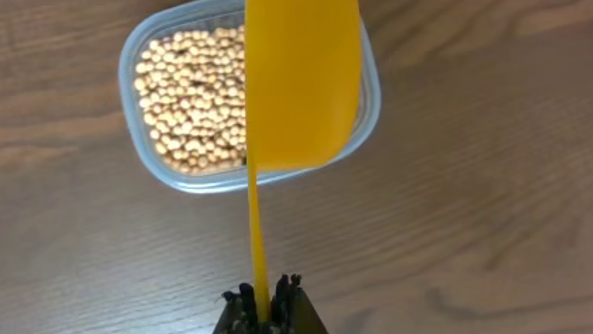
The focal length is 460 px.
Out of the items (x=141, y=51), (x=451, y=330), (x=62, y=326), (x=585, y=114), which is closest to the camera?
(x=141, y=51)

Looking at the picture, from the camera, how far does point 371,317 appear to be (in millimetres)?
371

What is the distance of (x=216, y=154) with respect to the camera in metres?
0.294

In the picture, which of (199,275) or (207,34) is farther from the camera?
(199,275)

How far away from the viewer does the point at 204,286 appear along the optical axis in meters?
0.349

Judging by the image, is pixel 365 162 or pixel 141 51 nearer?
pixel 141 51

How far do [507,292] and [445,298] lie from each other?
5.4 centimetres

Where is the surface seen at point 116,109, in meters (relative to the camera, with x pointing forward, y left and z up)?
(0.340, 0.139, 0.045)

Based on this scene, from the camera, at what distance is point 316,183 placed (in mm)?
367

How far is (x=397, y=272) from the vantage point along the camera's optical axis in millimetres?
376

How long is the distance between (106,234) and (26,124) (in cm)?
10.3

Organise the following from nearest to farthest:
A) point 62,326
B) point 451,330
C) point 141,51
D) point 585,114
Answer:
point 141,51 → point 62,326 → point 451,330 → point 585,114

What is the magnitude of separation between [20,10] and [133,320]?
0.828 feet

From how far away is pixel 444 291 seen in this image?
0.383 meters

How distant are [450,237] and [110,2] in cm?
32.9

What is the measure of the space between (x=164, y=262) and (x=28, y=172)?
123mm

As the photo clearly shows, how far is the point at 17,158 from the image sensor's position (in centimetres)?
32.6

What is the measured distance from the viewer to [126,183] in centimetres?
34.0

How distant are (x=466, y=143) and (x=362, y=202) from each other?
0.331 feet

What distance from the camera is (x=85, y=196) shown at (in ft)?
1.098

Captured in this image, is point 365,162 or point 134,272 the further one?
point 365,162

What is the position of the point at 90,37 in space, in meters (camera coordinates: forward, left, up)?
(0.338, 0.159, 0.100)

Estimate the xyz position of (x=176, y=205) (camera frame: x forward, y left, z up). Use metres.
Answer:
(0.347, 0.093, -0.029)
